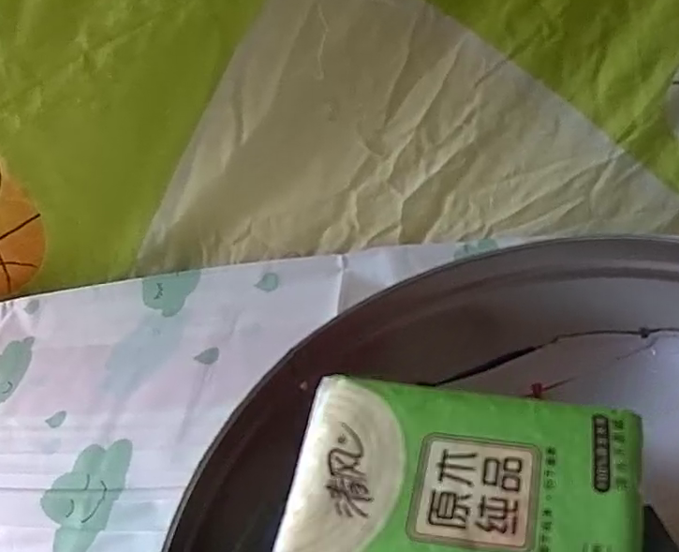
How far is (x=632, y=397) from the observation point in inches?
7.98

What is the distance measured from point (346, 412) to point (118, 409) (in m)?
0.196

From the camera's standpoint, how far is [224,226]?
0.341 metres

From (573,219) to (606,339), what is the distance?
113mm

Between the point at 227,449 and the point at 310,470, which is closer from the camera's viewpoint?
the point at 310,470

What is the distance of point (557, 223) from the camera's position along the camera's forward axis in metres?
0.316

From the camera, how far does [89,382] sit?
0.947ft

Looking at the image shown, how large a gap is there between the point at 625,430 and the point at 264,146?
0.249 metres

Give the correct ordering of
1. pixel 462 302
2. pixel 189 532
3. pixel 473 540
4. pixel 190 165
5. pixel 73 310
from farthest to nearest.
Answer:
pixel 73 310, pixel 190 165, pixel 462 302, pixel 189 532, pixel 473 540

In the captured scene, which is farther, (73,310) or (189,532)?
(73,310)

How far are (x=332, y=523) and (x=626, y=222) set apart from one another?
0.283 metres

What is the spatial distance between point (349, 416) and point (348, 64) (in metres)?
0.212

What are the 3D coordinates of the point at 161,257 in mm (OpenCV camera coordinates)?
(-113, -14, 353)

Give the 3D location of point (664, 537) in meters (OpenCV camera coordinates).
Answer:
(0.058, 0.047, 0.084)

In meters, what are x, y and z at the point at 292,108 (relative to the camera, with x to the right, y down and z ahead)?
(-0.026, -0.087, 0.290)

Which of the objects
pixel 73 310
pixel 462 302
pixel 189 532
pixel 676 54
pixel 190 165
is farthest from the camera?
pixel 73 310

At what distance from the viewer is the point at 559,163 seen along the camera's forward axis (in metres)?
0.296

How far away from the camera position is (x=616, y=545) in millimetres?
82

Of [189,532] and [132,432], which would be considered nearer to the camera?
[189,532]

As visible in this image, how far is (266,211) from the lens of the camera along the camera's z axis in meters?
0.334

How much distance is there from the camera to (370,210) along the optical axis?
0.331 m

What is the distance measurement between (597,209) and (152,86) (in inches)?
9.95

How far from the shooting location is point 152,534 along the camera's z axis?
8.02 inches
